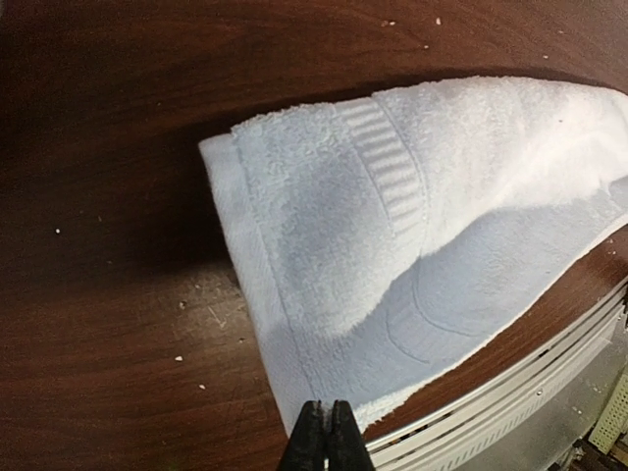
* **depth reading for point (332,441) (cm):** 7.8
* **additional distance point (532,90) beyond point (176,377) (cm):** 3.0
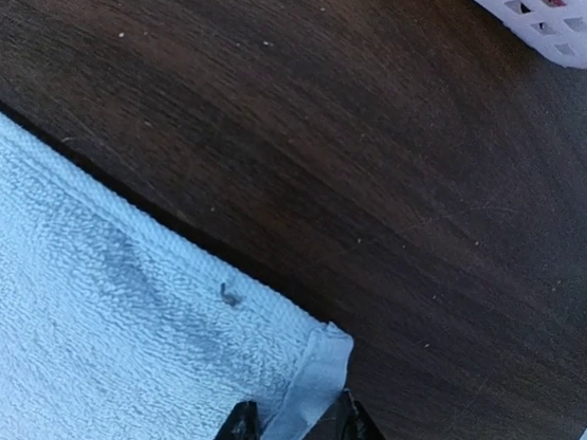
* **depth reading for point (479,226) (cm):** 10.1
* **additional distance point (567,236) beyond point (59,211) (cm):** 3.2
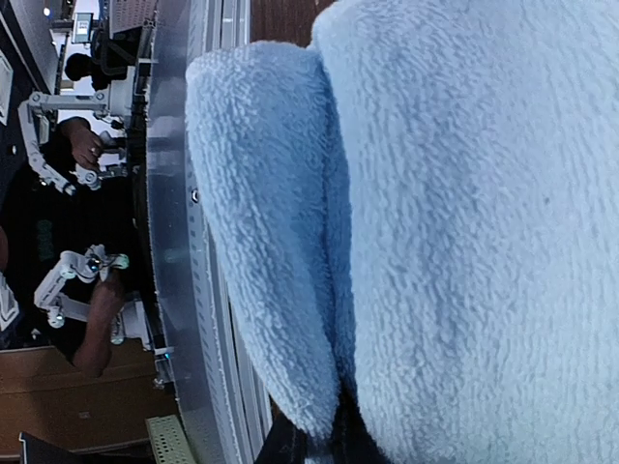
* **depth reading for point (542,316) (cm):** 4.4
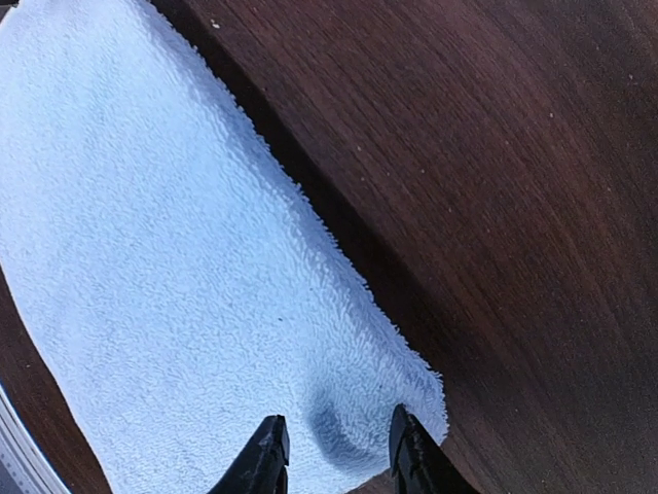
* **depth reading for point (474,195) (cm):** 11.3
